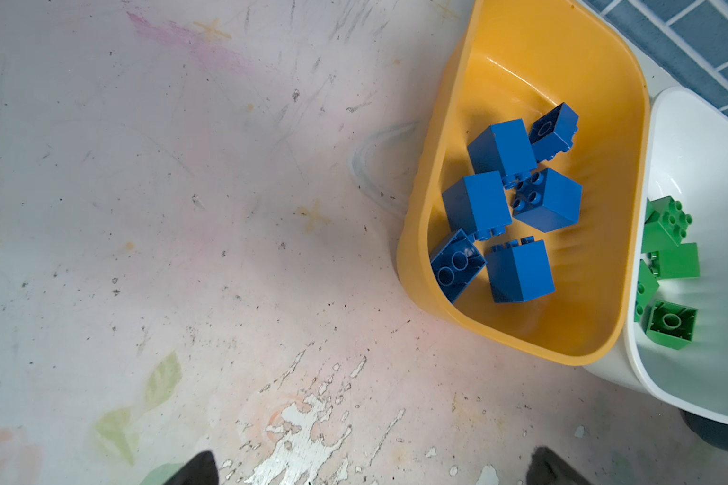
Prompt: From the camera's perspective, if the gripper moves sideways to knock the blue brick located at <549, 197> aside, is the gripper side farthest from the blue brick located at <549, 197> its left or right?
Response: Left

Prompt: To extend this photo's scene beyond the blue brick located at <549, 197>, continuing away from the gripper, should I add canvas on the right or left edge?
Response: Right

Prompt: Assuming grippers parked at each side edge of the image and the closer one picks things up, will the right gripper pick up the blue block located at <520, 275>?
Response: Yes

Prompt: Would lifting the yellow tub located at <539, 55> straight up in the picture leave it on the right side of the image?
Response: Yes

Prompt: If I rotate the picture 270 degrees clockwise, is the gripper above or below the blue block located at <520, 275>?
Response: Below

